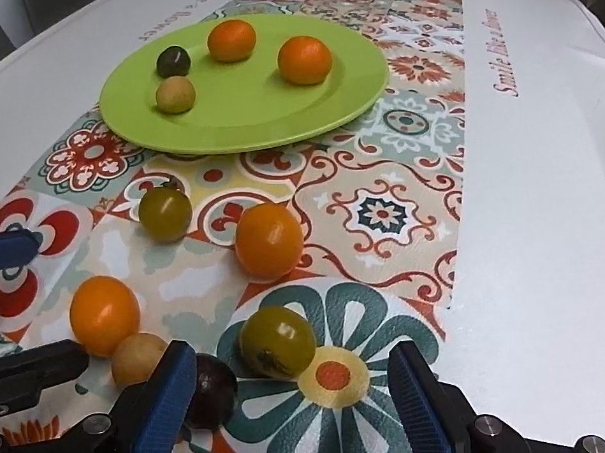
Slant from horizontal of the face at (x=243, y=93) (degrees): 0
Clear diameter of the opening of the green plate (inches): 7.7
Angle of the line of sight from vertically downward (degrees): 40
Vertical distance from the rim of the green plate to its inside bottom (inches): 0.6
